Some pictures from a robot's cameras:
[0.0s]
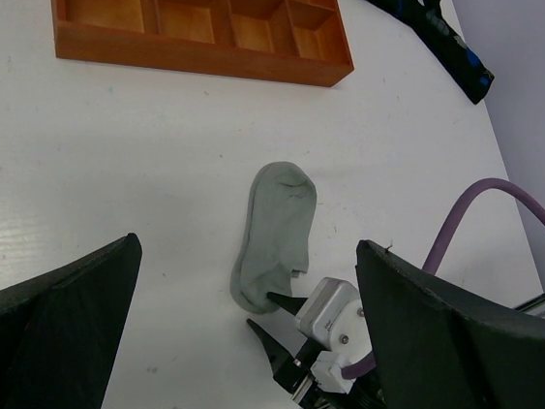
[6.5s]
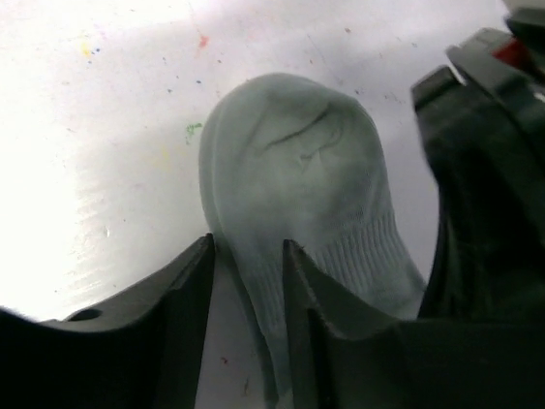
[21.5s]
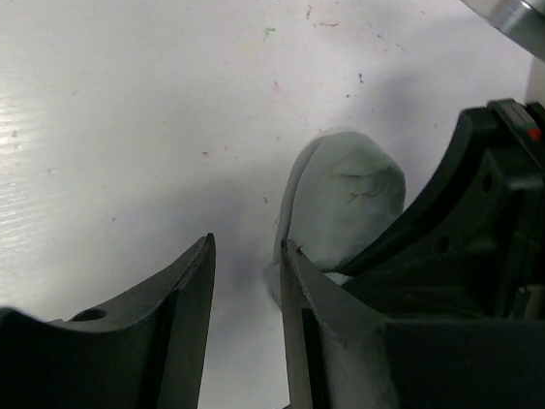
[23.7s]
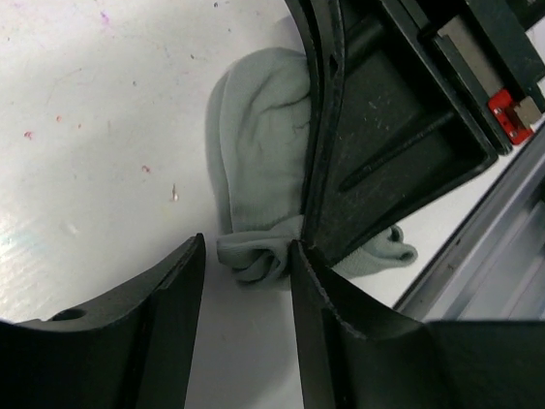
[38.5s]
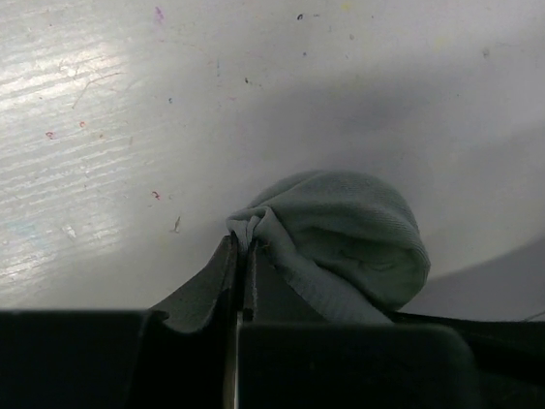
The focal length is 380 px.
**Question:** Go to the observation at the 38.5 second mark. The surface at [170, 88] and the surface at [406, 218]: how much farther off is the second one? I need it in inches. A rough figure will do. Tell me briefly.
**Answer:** It's 1 inch deeper.

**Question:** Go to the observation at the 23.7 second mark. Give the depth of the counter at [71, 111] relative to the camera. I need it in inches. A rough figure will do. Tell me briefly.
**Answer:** The counter at [71, 111] sits about 6 inches away.

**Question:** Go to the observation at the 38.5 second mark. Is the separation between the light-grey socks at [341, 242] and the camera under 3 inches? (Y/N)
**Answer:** N.

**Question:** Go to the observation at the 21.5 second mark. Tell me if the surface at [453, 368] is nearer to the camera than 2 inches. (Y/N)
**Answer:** Y.

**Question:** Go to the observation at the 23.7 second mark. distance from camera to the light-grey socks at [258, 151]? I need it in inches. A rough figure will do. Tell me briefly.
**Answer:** I'd estimate 7 inches.

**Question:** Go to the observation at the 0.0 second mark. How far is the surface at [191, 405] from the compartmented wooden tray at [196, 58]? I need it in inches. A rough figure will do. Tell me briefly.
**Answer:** I'd say 14 inches.

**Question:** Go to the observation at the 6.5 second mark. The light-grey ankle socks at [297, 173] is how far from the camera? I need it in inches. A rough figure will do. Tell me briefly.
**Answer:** About 7 inches.

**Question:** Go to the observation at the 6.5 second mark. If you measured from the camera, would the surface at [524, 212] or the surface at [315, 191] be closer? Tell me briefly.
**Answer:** Going with the surface at [524, 212].

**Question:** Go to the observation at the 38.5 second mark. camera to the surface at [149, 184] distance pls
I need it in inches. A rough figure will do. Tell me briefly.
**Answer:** Looks like 6 inches.

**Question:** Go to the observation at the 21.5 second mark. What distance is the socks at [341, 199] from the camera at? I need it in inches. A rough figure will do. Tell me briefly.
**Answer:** 9 inches.

